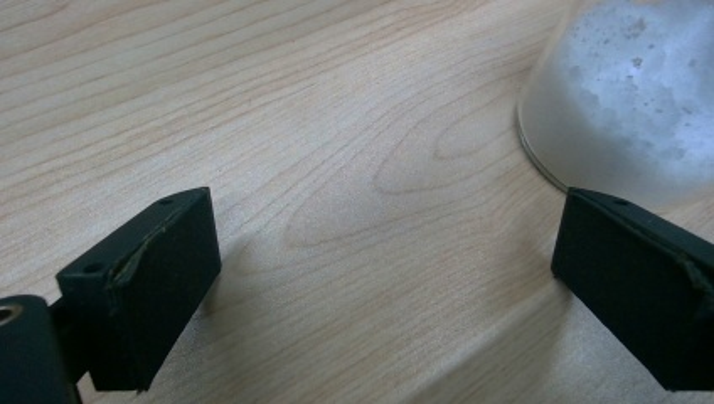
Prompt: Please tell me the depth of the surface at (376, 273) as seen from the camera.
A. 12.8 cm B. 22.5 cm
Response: A

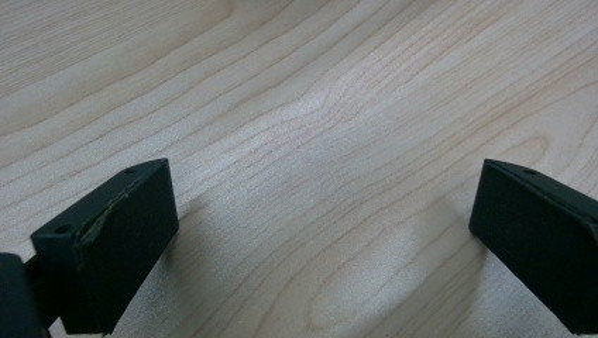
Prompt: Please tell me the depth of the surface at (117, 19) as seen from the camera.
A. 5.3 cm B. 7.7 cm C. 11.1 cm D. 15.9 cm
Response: D

